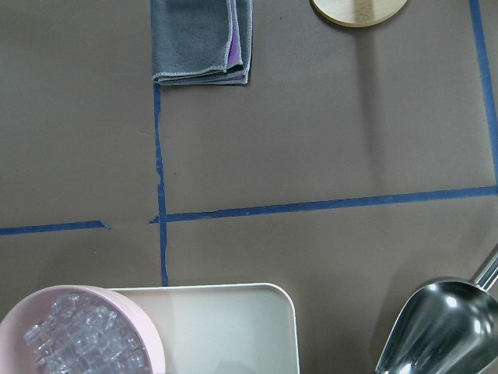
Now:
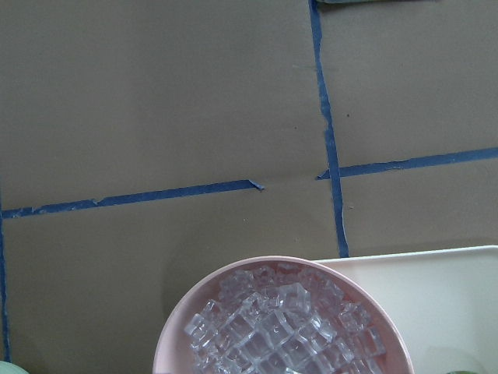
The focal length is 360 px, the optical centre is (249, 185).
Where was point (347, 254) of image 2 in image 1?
[167, 283]
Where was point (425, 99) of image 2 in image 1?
[231, 164]
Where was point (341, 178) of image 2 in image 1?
[167, 223]
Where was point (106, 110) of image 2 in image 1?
[3, 160]
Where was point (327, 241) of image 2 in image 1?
[154, 272]
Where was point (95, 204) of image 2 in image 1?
out of view
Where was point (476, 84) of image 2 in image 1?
[269, 154]
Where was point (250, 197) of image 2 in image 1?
[101, 234]
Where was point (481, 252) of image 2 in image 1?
[262, 288]
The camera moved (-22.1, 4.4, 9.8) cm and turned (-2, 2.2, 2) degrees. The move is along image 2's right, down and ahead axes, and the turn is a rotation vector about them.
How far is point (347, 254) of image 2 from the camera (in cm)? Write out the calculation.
Match in image 1: (167, 283)
Lens distortion: small
With the camera's turn undone = (167, 283) rotated by (2, -2.2, -2) degrees = (156, 274)
Disparity in x = 156 - 347 = -191 px
Pixels from centre = 156 - 249 = -93 px
Depth = (focal length × move right - pixels from centre × move ahead) / disparity = (360 × (-22.1) - (-93) × 9.8) / (-191) = (-7956 - (-911.4)) / (-191) = -7044.6 / (-191) = 36.9 cm
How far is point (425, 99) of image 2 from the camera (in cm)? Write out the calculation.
Match in image 1: (231, 164)
Lens distortion: small
With the camera's turn undone = (231, 164) rotated by (2, -2.2, -2) degrees = (216, 152)
Disparity in x = 216 - 425 = -209 px
Pixels from centre = 216 - 249 = -33 px
Depth = (focal length × move right - pixels from centre × move ahead) / disparity = (360 × (-22.1) - (-33) × 9.8) / (-209) = (-7956 - (-323.4)) / (-209) = -7632.6 / (-209) = 36.5 cm
